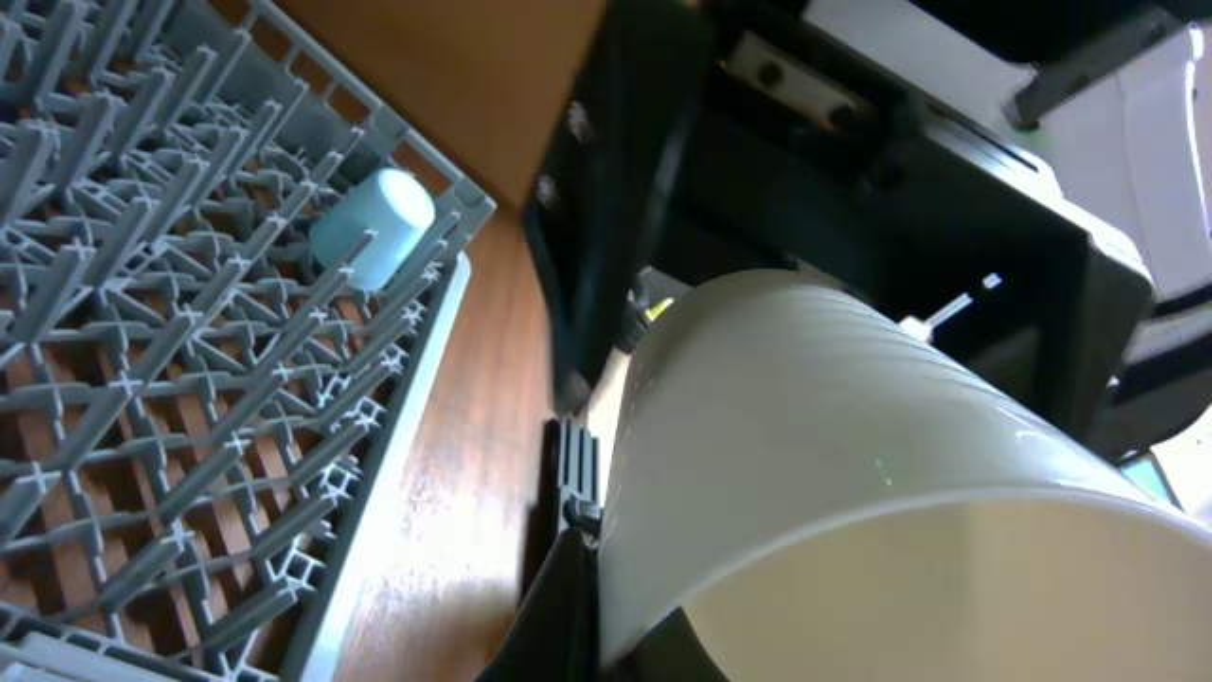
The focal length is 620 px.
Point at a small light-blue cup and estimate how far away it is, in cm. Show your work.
Location: (370, 220)
Endpoints: (344, 198), (405, 258)
Apparent size = √((405 - 344)² + (258 - 198)²) = 86 px
True size ≈ 6.6 cm
Distance = focal length × true size / apparent size = 620 × 6.6 / 86 = 47.6 cm
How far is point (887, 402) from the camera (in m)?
0.08
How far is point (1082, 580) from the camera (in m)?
0.10
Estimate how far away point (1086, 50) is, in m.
0.12
